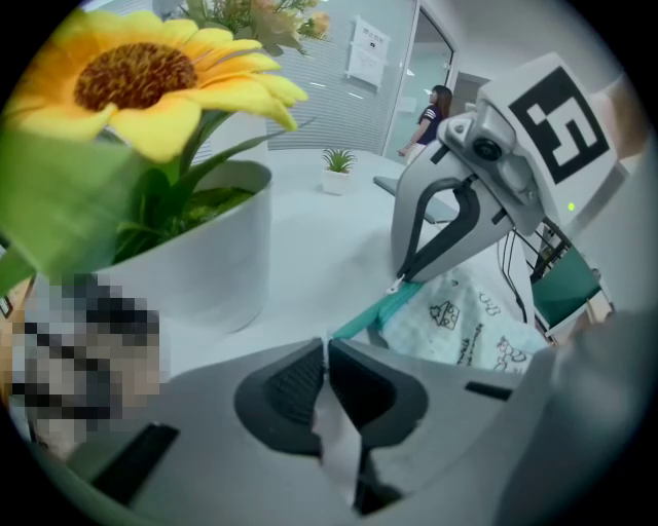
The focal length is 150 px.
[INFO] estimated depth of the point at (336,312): 13 cm
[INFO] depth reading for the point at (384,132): 108 cm
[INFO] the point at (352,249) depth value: 19 cm
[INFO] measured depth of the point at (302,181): 33 cm
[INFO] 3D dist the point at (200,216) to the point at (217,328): 7 cm
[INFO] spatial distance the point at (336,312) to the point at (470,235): 12 cm
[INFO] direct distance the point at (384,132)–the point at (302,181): 135 cm
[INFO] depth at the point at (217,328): 9 cm
